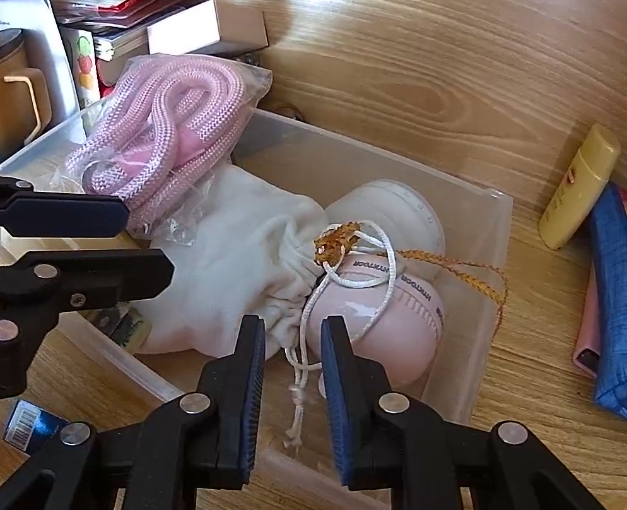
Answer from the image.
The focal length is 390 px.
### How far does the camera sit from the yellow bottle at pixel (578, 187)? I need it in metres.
0.233

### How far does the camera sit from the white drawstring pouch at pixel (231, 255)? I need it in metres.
0.155

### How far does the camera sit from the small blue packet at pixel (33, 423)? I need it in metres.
0.143

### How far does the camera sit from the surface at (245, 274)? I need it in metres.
0.151

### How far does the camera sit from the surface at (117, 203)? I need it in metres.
0.147

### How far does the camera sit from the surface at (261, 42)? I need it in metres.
0.290

